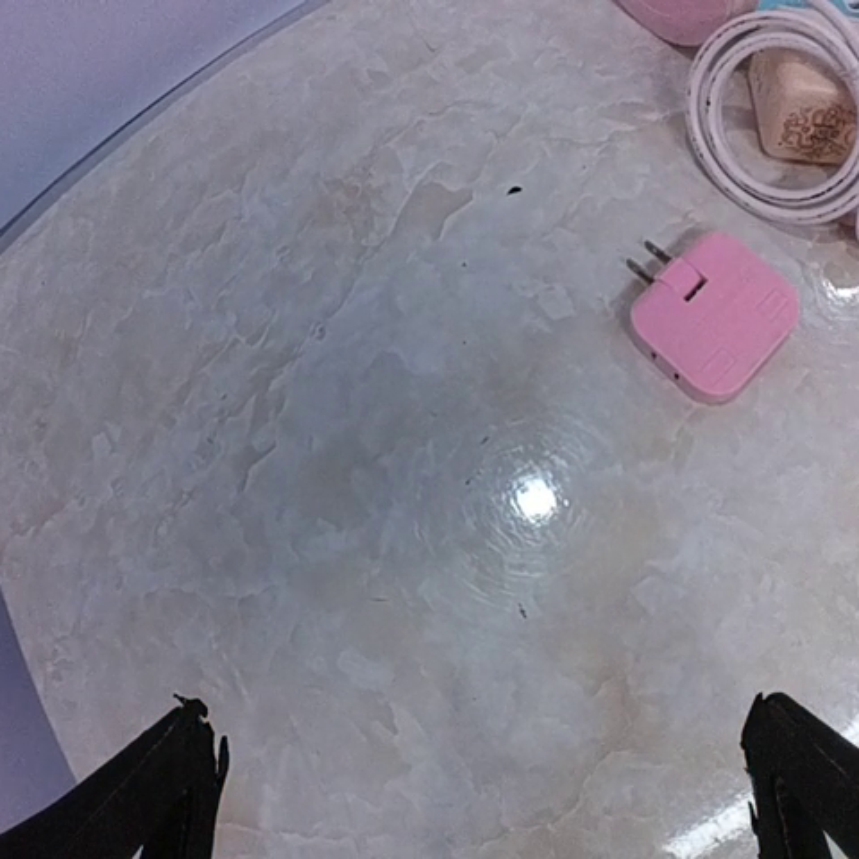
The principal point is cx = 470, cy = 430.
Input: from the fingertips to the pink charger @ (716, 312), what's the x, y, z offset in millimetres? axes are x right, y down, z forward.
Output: (99, -99, 149)
